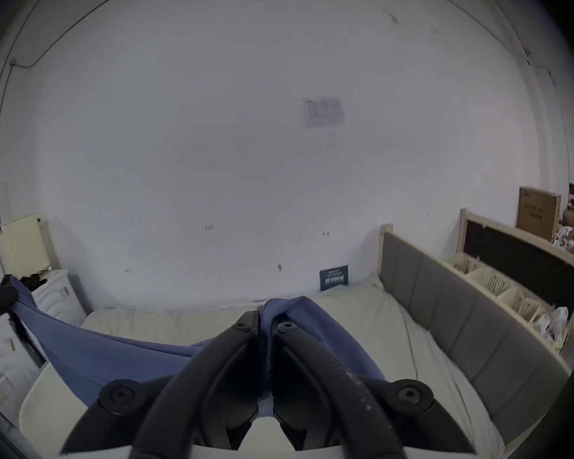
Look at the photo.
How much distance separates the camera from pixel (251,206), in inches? 39.0
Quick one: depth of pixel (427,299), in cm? 64.4
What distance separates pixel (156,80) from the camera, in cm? 72.8
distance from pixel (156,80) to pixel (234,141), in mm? 623
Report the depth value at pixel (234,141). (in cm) 89.6
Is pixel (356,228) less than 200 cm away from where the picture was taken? yep
